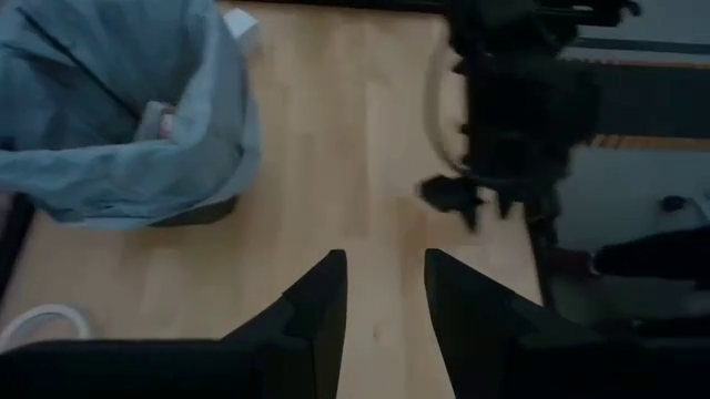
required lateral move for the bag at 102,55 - left
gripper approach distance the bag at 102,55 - 32 centimeters
